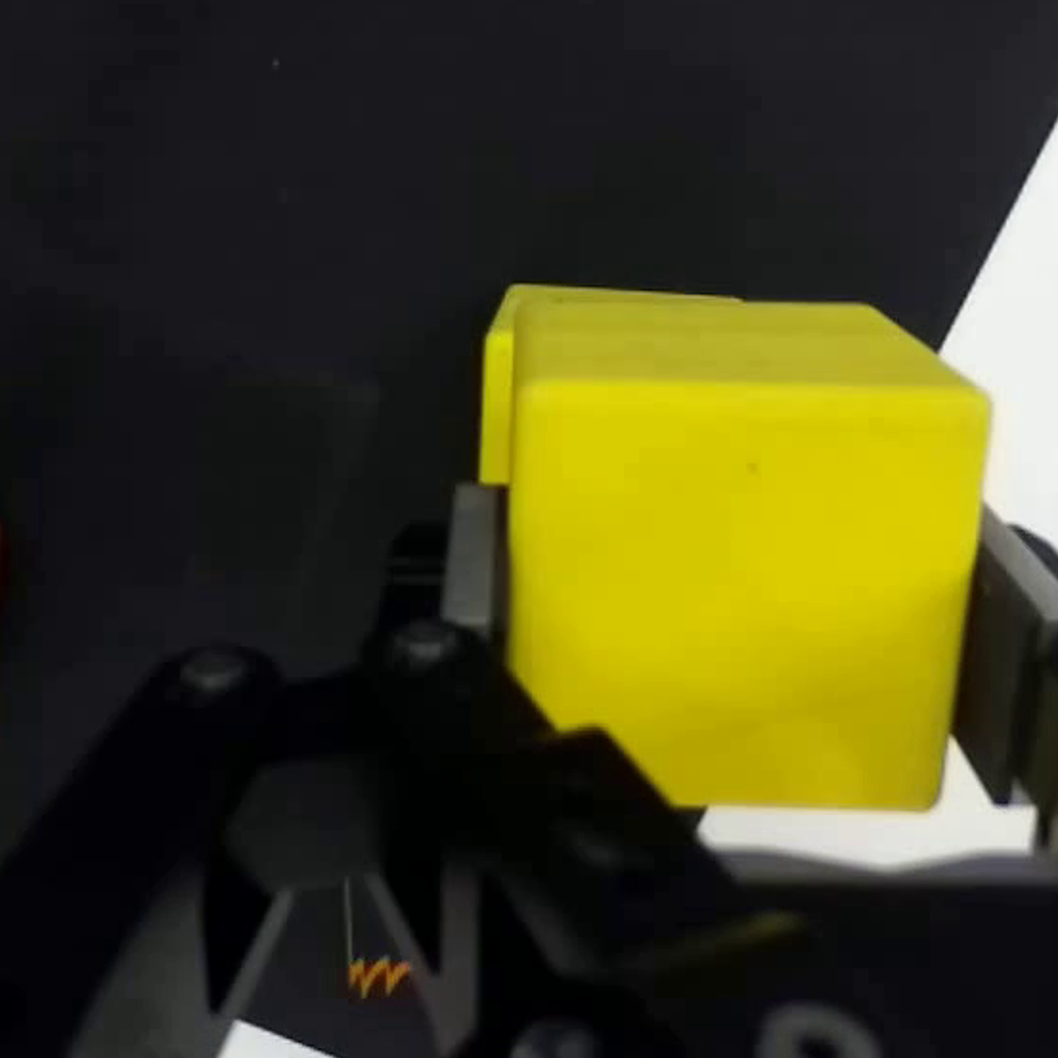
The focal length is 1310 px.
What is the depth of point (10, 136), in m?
0.280
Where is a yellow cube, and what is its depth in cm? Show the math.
Pixel: (749, 574)
Endpoints: (506, 541), (970, 568)
Apparent size = sqrt((970 - 506)**2 + (568 - 541)**2) = 465 px
Physical size ~ 5.1 cm
Distance from the camera = focal length * physical size / apparent size = 1310 * 5.1 / 465 = 14.4 cm
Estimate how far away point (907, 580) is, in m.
0.146
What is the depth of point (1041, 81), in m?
0.253
